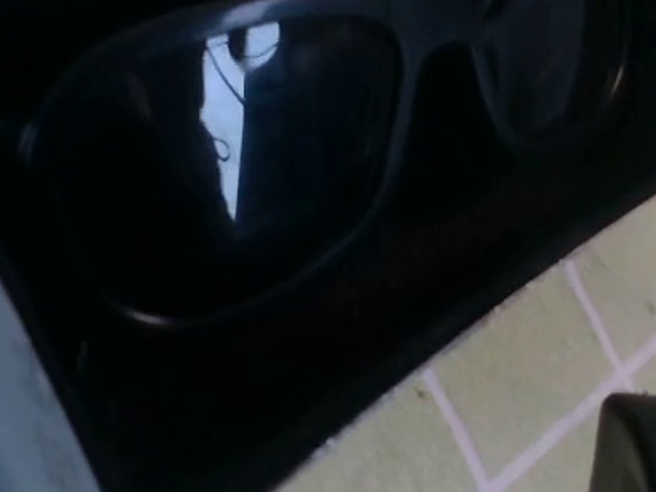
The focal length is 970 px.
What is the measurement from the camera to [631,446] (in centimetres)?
10.0

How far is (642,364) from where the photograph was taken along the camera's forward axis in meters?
0.191

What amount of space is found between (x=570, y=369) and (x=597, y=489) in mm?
62

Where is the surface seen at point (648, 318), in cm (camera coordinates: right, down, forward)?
(6.4, 1.5, 19.6)

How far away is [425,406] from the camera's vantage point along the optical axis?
0.498 feet

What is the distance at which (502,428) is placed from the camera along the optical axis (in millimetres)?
161

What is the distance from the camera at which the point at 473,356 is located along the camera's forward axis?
0.161 m

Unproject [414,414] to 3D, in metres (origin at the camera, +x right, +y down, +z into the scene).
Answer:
(0.013, 0.026, 0.150)

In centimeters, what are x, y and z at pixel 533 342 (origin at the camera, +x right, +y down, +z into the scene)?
(3.6, 1.7, 17.2)

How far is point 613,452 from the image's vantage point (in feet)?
0.351

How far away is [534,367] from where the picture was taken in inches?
6.70

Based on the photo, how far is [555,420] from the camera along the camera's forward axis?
6.71 inches

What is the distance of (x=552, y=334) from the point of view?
0.576 feet
